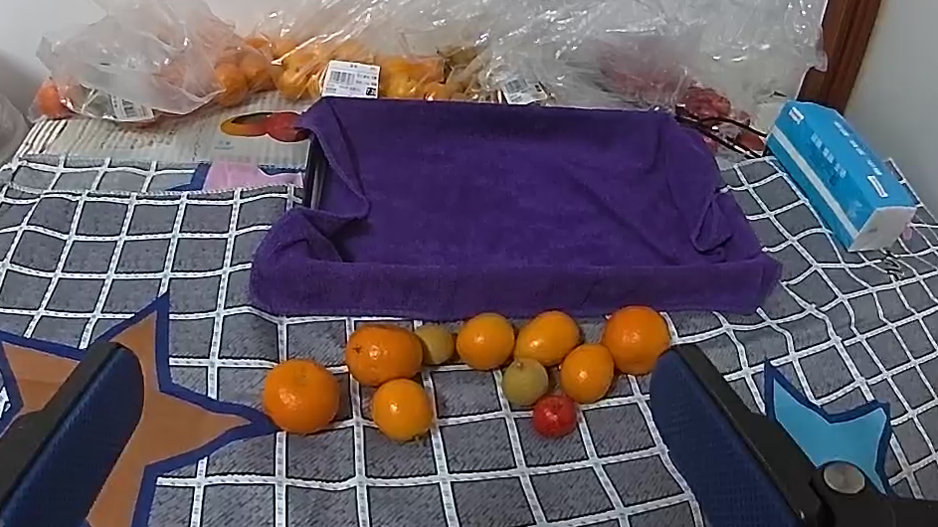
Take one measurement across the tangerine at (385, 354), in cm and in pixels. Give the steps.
Real span ~ 4.2 cm
Edge pixels: (344, 354), (422, 354)
Span in the image = 422 - 344 = 78 px
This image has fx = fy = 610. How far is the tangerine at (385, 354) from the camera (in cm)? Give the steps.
Depth = focal length * real span / span in the image = 610 * 4.2 / 78 = 32.8 cm
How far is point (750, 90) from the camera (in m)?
0.61
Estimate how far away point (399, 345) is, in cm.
32.1
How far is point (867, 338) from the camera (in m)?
0.35
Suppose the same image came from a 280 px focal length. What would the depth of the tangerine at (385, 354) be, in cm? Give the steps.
Depth = focal length * real span / span in the image = 280 * 4.2 / 78 = 15.1 cm
